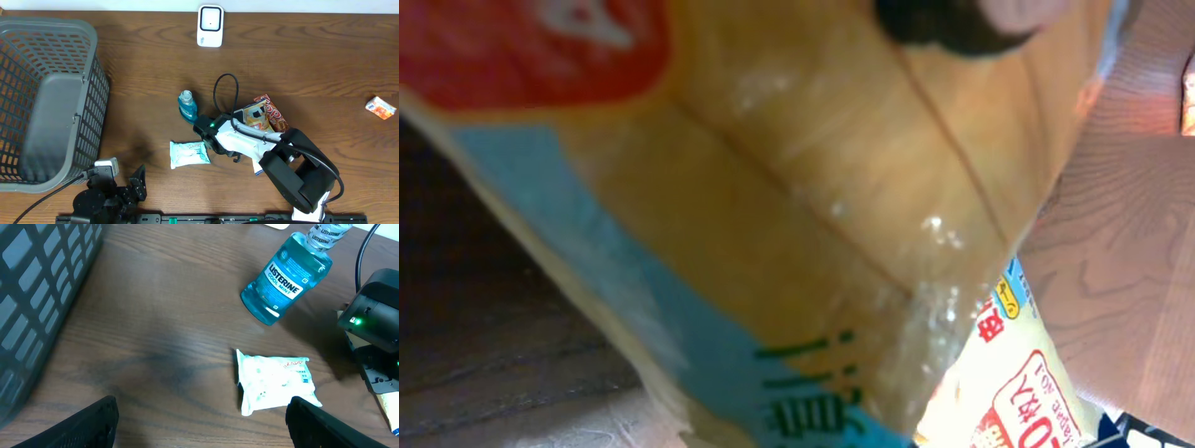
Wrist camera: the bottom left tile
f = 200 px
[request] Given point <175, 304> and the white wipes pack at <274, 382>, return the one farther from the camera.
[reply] point <175, 304>
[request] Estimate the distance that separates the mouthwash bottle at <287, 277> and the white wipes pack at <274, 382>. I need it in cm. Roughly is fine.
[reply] 14 cm
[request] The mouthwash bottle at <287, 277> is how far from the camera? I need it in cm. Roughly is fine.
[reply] 26 cm
